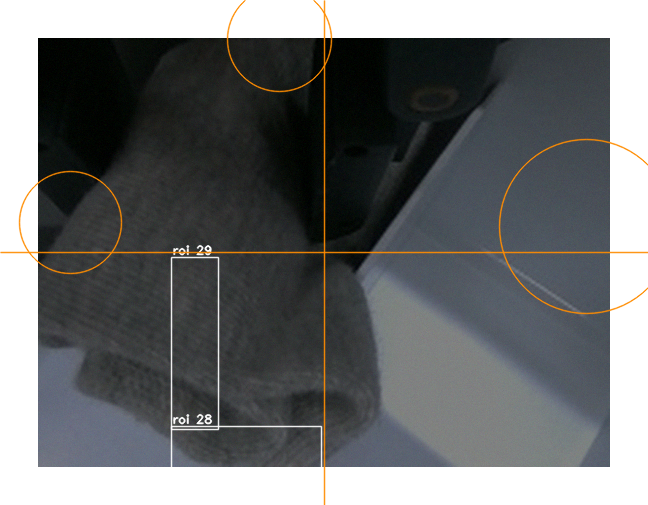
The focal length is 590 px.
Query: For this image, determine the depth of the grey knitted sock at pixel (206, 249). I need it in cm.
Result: 7.6 centimetres.
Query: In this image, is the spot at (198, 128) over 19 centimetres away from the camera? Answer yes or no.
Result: No.
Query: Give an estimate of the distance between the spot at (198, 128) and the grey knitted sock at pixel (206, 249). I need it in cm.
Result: 1.8 centimetres.
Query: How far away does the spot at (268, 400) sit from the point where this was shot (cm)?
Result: 8.0 centimetres.
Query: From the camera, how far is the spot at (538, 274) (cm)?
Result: 14.4 centimetres.
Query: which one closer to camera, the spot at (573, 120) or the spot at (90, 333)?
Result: The spot at (90, 333).
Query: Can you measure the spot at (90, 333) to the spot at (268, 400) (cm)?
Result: 2.5 centimetres.
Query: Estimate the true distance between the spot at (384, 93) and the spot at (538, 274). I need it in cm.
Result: 9.3 centimetres.
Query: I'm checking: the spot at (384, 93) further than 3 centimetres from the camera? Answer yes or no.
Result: Yes.
